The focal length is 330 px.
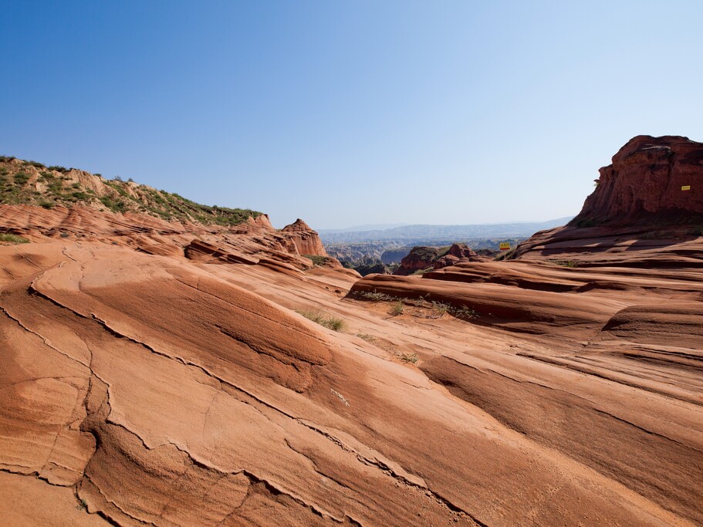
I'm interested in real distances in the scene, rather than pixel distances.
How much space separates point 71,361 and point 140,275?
218cm

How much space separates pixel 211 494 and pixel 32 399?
2.18 metres

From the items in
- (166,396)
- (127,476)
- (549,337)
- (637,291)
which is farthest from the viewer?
(637,291)

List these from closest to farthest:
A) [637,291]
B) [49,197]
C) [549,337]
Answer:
[549,337] < [637,291] < [49,197]

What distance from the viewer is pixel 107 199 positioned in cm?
3115

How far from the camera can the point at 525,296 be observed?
32.8 feet

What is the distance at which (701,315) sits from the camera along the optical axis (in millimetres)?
6747

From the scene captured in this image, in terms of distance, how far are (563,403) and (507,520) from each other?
2.12 m

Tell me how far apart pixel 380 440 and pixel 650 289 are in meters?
12.3

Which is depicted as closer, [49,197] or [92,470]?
[92,470]

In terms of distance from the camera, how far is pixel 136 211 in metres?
31.4

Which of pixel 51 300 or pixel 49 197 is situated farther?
pixel 49 197

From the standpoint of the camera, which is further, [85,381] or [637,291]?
[637,291]

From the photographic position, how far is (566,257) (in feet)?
69.8

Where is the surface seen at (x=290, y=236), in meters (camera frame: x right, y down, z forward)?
(-7.16, -3.10, 37.93)

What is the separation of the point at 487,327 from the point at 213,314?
25.0ft

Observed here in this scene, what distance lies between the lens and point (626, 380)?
16.0ft

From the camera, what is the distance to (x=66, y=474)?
2.70m

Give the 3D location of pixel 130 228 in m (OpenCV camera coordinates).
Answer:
(-17.36, -2.70, 25.33)

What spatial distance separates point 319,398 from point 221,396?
3.63 ft

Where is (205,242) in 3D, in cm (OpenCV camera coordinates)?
(-1000, -140, 2215)

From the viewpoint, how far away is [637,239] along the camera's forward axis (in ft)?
67.5

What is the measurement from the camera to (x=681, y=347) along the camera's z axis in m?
5.97
